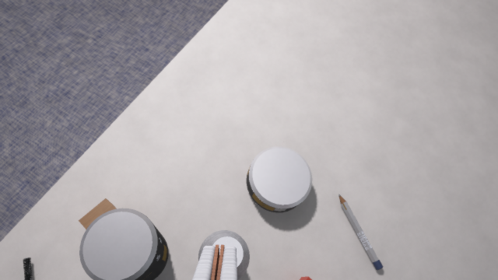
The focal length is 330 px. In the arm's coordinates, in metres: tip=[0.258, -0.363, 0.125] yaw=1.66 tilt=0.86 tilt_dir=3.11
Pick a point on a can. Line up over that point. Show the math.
Can: at (123, 247)
Going straight down, the gripper lands at: (210, 267)
Gap right in the image ≈ -0.077 m
Gap up in the image ≈ 0.014 m
Image right, in the arm's axes = (cos(yaw), sin(yaw)) = (cos(1.66), sin(1.66)) = (-0.089, 0.996)
Image up, in the arm's axes = (-sin(yaw), cos(yaw)) = (-0.996, -0.089)
Move = gap right × image right + gap up × image up = -0.077 × (-0.089, 0.996) + 0.014 × (-0.996, -0.089) = (-0.007, -0.078) m
New position = tip + move = (0.258, -0.363) + (-0.007, -0.078) = (0.251, -0.441) m
Distance to move = √((-0.007)² + (-0.078)²) = 0.078 m
Lined up before moving (within 0.02 m)? 0.078 ≥ 0.02, so no
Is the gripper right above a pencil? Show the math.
Pencil: at (360, 234)
Going straight down, the gripper lands at: (210, 267)
Gap right in the image ≈ 0.198 m
Gap up in the image ≈ 0.051 m
Image right, in the arm's axes = (cos(yaw), sin(yaw)) = (cos(1.66), sin(1.66)) = (-0.089, 0.996)
Image up, in the arm's axes = (-sin(yaw), cos(yaw)) = (-0.996, -0.089)
Move = gap right × image right + gap up × image up = 0.198 × (-0.089, 0.996) + 0.051 × (-0.996, -0.089) = (-0.068, 0.193) m
New position = tip + move = (0.258, -0.363) + (-0.068, 0.193) = (0.190, -0.170) m
Distance to move = √((-0.068)² + 0.193²) = 0.205 m
Lined up (within 0.02 m)? 0.205 ≥ 0.02, so no
